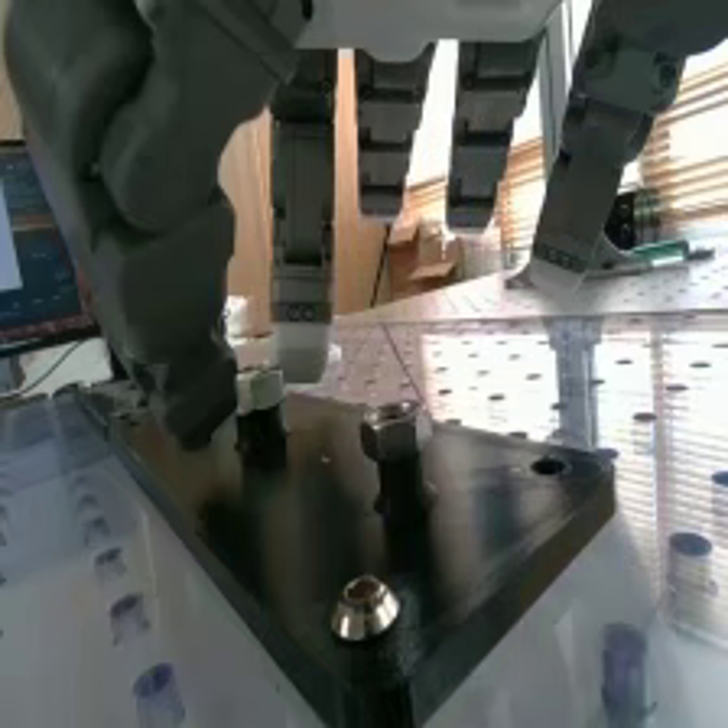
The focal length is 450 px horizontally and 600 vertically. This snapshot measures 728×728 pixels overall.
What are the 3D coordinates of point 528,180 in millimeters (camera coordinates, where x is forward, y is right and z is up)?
(2800, 1007, 867)

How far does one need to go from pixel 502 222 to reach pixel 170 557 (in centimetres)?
310.4

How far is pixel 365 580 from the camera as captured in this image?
0.065 m

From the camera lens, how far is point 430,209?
353.9 cm

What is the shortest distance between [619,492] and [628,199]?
251.6 cm

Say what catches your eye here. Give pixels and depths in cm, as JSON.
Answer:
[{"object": "dark plate", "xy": [485, 495], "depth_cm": 9.0}]

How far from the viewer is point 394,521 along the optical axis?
0.285 feet

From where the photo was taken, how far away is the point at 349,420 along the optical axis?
0.484ft

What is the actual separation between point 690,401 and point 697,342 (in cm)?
6.9

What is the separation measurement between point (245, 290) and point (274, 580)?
9.286ft

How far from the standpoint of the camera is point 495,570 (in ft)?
0.226

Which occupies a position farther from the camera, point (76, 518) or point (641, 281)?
point (641, 281)

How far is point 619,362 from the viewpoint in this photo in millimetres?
178

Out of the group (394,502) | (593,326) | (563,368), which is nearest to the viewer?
(394,502)

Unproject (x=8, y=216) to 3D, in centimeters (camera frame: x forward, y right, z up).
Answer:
(87.7, -71.6, 21.9)

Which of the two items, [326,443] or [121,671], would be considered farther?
[326,443]

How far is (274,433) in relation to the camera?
5.58 inches

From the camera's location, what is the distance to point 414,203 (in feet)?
11.983
